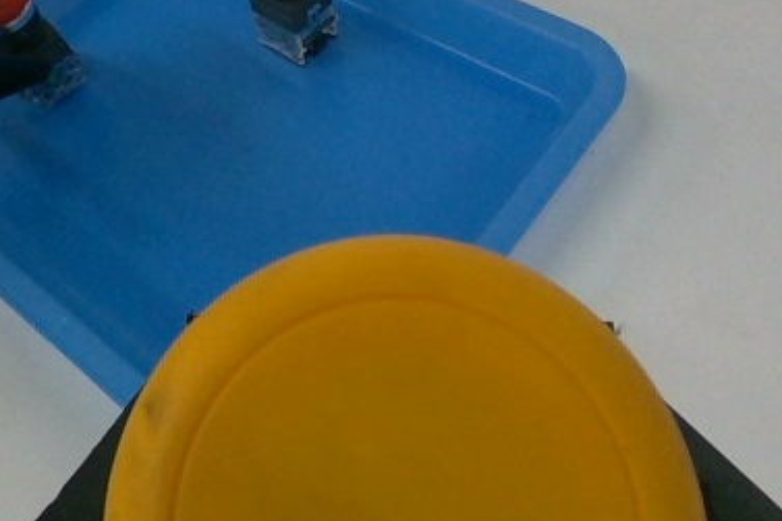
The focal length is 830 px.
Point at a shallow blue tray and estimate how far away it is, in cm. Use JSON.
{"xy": [204, 156], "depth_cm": 40.5}
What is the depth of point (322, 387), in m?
0.064
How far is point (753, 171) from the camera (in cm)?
36.0
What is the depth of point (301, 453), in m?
0.062
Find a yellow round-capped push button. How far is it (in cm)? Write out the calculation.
Position in the image: (397, 447)
Edges: (121, 443), (683, 443)
Apparent size = 683 - 121 = 562 px
Real size ≈ 4.4 cm
Depth = focal length × real size / apparent size = 830 × 4.4 / 562 = 6.5 cm
